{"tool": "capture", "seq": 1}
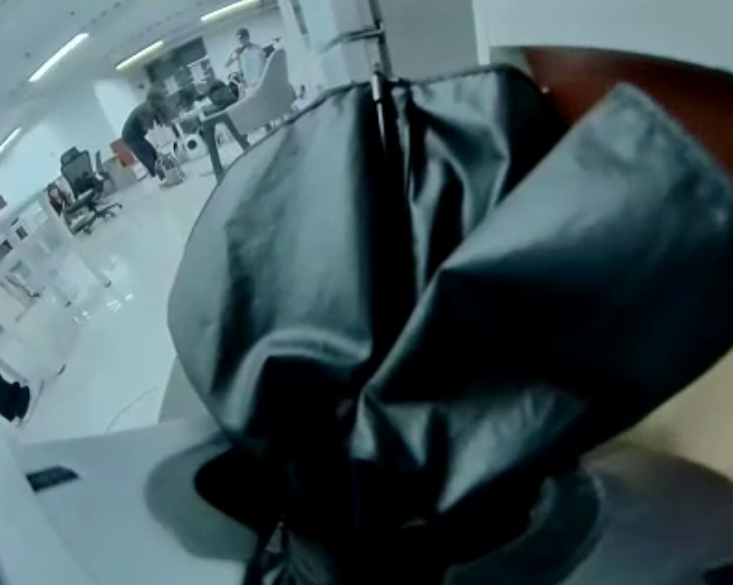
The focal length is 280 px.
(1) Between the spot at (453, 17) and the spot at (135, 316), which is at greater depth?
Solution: spot at (135, 316)
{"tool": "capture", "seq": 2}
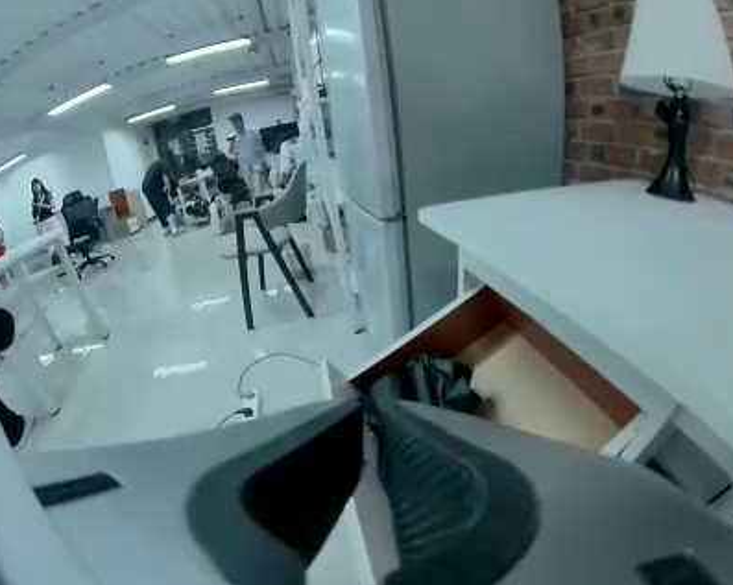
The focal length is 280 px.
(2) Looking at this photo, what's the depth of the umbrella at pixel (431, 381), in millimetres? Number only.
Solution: 389
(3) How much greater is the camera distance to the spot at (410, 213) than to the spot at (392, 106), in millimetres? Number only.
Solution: 113
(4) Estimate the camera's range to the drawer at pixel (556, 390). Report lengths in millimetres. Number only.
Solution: 348
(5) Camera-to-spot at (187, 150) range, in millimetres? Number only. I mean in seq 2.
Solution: 3648
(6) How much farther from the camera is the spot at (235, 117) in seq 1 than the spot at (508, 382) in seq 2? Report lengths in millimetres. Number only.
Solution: 464
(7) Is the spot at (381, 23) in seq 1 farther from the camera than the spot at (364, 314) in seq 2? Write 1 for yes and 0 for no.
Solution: 0
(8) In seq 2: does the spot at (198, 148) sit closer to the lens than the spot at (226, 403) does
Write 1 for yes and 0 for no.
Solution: 0
